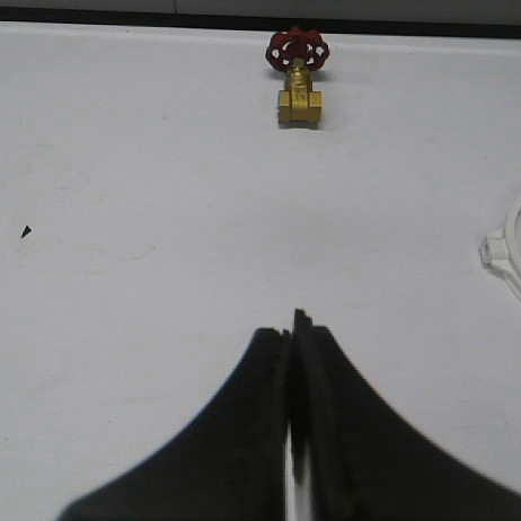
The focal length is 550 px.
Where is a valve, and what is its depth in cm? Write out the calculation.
Location: (297, 52)
Edge pixels: (297, 27), (297, 120)
Span in pixels = 120 - 27 = 93 px
Real span ≈ 7.3 cm
Depth = focal length × real span / span in pixels = 550 × 7.3 / 93 = 43.2 cm
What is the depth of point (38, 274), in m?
0.36
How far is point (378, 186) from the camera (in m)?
0.42
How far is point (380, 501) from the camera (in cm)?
6.1
